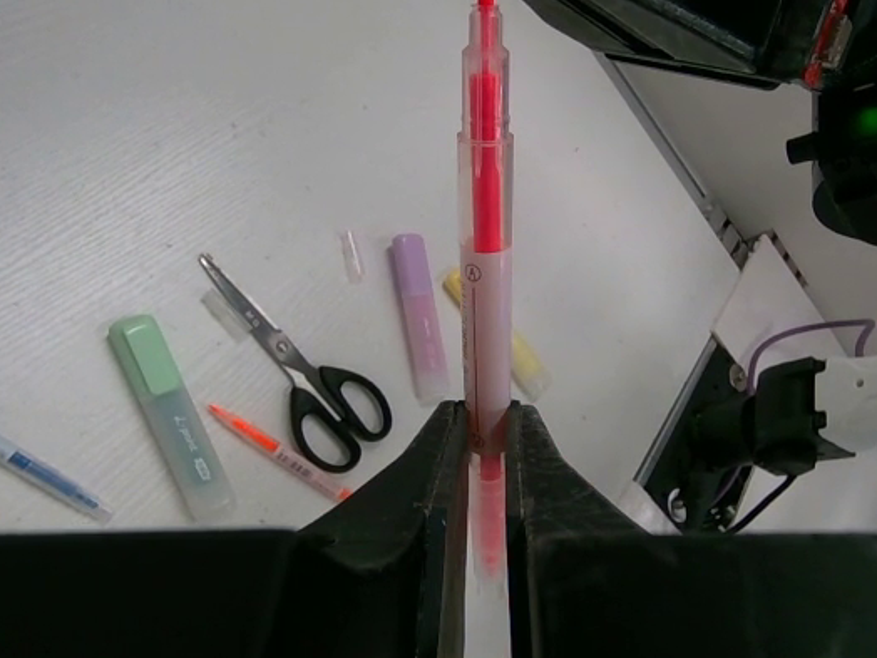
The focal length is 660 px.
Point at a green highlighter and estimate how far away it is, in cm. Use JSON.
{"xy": [136, 339], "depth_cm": 34.6}
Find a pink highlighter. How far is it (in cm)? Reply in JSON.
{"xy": [407, 246], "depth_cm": 46.2}
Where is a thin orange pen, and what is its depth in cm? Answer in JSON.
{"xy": [251, 434], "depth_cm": 38.0}
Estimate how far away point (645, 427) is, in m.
0.593
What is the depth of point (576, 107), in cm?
63.3
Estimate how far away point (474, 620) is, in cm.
11.5
